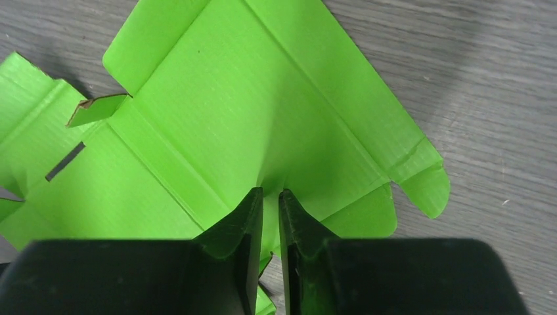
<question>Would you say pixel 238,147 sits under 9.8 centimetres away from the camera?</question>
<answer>No.</answer>
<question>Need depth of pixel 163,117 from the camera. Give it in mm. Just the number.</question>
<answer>150</answer>
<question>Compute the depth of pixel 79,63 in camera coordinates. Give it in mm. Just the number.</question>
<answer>157</answer>
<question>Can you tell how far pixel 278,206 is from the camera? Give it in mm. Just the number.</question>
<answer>150</answer>
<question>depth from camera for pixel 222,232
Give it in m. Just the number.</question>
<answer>0.087</answer>
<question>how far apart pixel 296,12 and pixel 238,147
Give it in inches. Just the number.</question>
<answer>2.7</answer>
